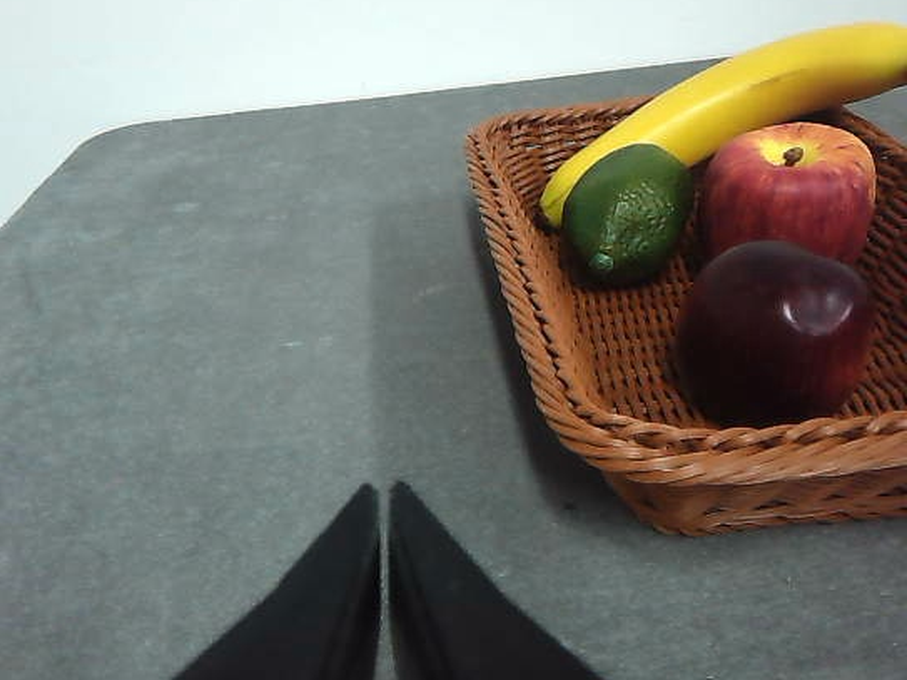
Query: On a centred gripper, which side is a bumper pad against the yellow banana least needed, left or right?
A. right
B. left
Result: B. left
Query: With zero at the image's left edge, would a horizontal ruler reading at the green fruit seen at (627, 213) exceed one at the yellow banana?
A. no
B. yes
Result: A. no
Query: If the red apple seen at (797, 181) drifted to the right in the image and the green fruit seen at (627, 213) didn't move, would the two get closer horizontally?
A. no
B. yes
Result: A. no
